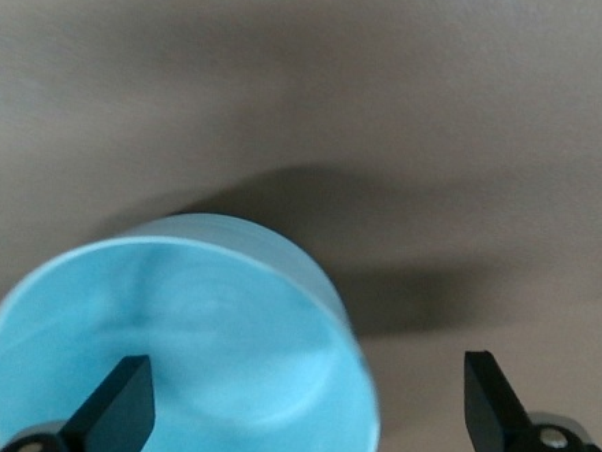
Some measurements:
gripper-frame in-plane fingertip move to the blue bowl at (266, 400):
2 cm left and 3 cm down
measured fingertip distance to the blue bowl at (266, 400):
5 cm
